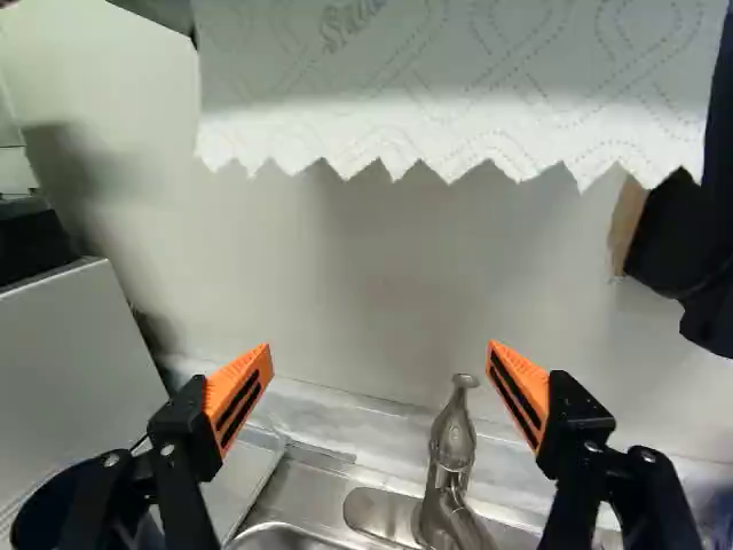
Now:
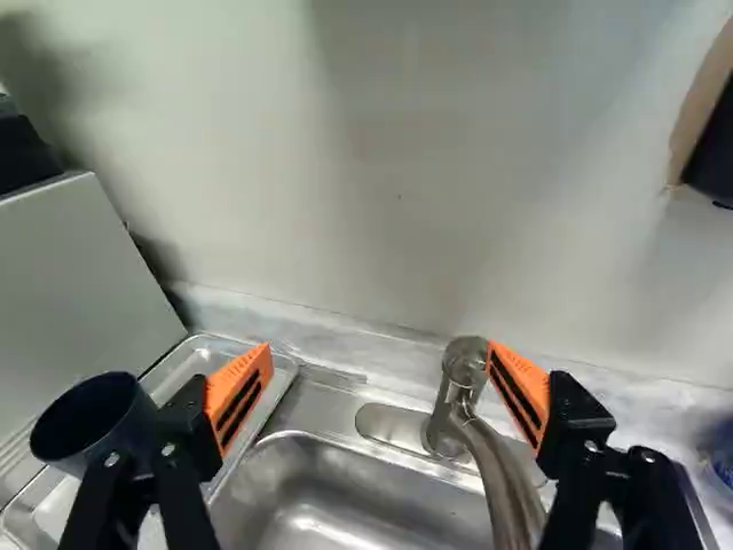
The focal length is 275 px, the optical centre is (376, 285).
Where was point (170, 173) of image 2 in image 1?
[177, 257]
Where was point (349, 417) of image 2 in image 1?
[337, 505]
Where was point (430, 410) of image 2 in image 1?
[421, 495]
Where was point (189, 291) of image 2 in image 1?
[181, 364]
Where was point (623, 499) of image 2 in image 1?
on the gripper
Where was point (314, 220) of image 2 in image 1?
[307, 300]
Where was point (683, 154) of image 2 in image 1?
[622, 251]
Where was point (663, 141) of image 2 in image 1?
[603, 242]
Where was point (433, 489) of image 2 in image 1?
out of view
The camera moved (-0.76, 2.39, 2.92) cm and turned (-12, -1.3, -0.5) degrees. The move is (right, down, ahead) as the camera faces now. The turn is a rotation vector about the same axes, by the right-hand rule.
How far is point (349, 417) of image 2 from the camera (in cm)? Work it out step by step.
Same point in image 1: (337, 505)
Lens distortion: small
Without the rotation = (337, 505) rotated by (12, 1.3, 0.5) degrees = (346, 422)
Parallax in y = 422 - 417 = 5 px, too small to triangulate
Estimated depth ~ 41.2 cm
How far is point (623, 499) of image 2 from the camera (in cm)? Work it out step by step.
Same point in image 1: it moves with the camera, so can't triangulate
Estimated depth ~ 10.1 cm
